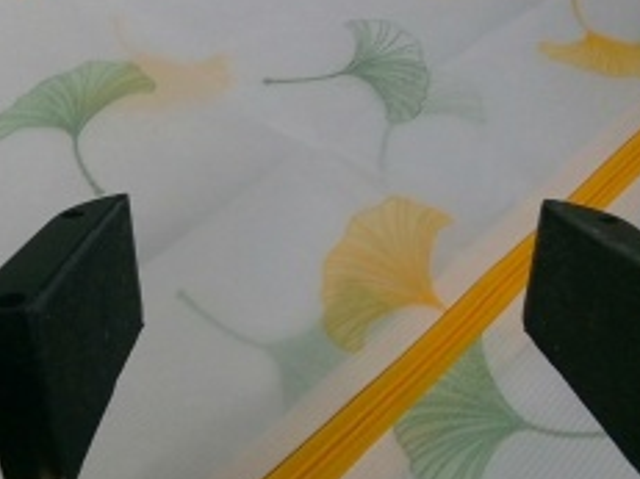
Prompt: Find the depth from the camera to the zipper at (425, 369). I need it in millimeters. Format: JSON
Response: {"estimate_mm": 156}

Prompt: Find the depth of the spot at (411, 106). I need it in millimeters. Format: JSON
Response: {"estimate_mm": 216}

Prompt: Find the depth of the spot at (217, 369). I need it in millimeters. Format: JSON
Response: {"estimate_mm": 151}

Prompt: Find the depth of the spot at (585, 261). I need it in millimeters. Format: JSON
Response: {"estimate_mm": 93}

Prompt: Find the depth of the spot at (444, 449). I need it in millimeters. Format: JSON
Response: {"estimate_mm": 144}

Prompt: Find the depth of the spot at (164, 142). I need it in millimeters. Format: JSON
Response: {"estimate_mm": 196}

